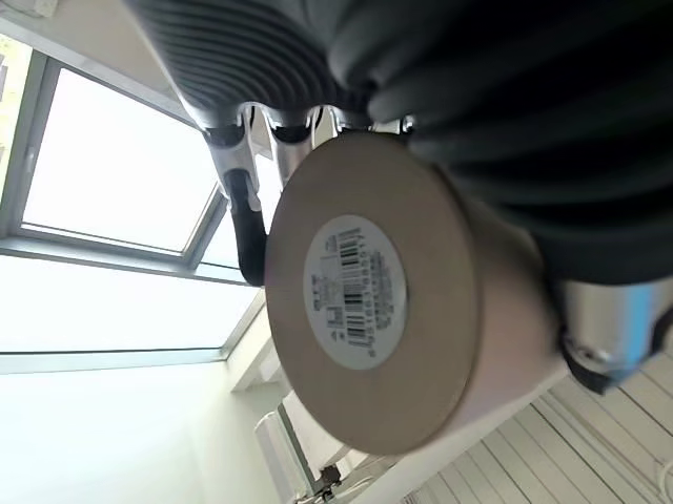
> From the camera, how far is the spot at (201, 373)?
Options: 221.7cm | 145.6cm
221.7cm
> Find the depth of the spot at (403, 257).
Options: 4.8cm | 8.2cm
8.2cm
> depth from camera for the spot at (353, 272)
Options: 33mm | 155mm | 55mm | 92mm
92mm
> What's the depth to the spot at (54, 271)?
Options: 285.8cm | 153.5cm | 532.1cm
153.5cm
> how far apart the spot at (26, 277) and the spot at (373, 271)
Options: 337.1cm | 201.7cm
201.7cm
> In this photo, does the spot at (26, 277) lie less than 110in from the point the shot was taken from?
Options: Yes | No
Yes
